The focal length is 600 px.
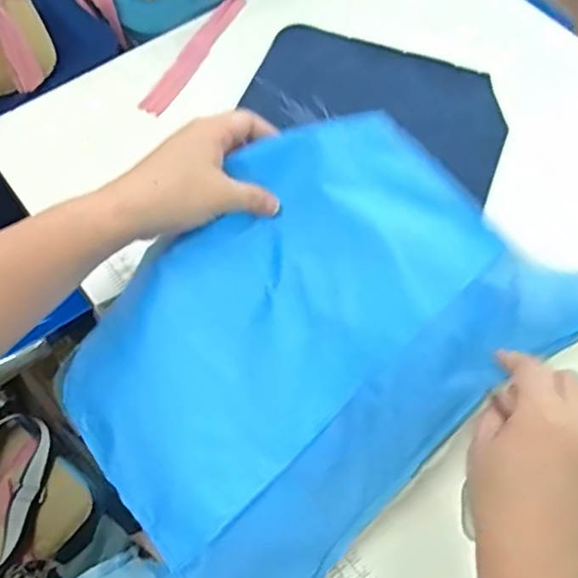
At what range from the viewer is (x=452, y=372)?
16.25 inches

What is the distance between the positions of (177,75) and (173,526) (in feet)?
1.393

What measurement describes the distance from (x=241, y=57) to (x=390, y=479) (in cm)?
44.6

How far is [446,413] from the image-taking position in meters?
0.404

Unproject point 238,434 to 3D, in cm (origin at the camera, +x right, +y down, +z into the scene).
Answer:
(-3.3, 9.2, 37.1)

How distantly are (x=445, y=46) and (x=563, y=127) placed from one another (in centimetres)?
15.6

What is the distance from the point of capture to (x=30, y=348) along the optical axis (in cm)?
63.4

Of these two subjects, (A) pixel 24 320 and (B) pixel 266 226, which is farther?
(B) pixel 266 226

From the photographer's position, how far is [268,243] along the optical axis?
1.394 ft

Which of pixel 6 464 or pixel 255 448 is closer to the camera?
pixel 255 448

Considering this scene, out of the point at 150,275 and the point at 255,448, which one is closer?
the point at 255,448

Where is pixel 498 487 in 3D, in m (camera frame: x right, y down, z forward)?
(0.111, 0.107, 0.330)

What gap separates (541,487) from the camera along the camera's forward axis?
12.59 inches

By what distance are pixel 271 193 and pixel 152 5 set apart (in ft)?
0.992

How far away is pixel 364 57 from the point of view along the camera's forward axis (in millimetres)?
615

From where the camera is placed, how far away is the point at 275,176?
434mm

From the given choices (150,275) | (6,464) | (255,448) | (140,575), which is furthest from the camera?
(6,464)

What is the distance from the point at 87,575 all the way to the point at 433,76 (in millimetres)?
552

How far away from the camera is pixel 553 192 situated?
2.355 ft

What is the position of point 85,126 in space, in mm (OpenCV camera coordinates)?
(-190, -150, 558)

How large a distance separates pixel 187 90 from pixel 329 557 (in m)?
0.436

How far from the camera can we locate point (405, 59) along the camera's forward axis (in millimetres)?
614

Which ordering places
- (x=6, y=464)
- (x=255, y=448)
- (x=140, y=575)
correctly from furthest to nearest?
1. (x=6, y=464)
2. (x=140, y=575)
3. (x=255, y=448)
